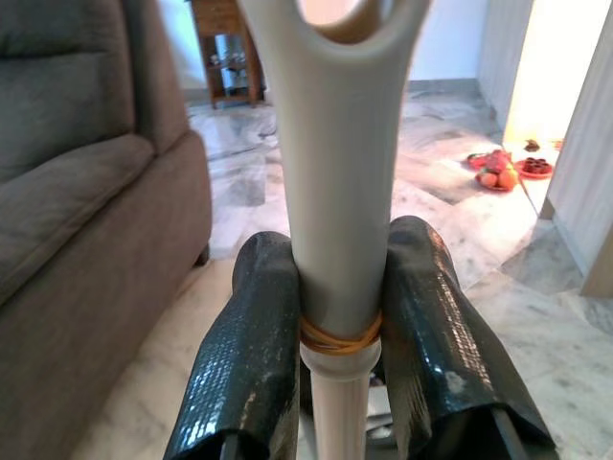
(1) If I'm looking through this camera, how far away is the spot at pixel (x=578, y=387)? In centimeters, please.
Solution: 88.3 cm
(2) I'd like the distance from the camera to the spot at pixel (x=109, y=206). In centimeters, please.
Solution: 81.7 cm
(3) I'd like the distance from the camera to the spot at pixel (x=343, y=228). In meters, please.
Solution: 0.073 m
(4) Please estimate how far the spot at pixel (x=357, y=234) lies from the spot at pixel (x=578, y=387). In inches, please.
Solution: 42.0 in
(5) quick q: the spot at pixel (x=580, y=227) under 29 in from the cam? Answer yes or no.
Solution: No
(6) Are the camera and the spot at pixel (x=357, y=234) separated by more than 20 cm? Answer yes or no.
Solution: No
